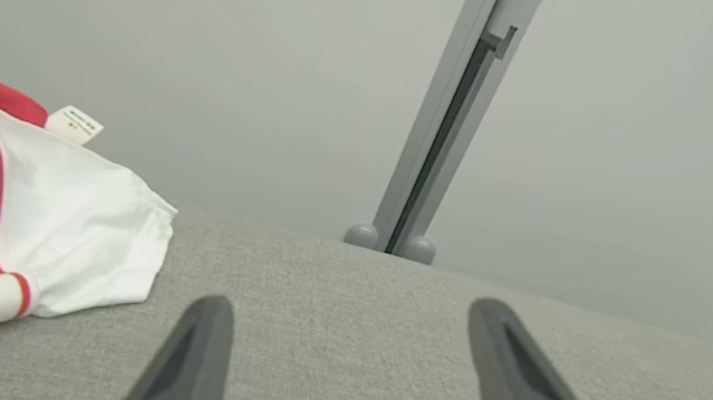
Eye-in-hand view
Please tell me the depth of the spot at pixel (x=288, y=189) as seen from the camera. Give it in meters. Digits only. 0.747
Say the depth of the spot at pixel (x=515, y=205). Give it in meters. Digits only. 0.781
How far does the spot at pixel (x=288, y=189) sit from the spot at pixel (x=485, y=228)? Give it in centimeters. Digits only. 24.9
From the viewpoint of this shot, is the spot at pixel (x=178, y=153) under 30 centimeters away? No.
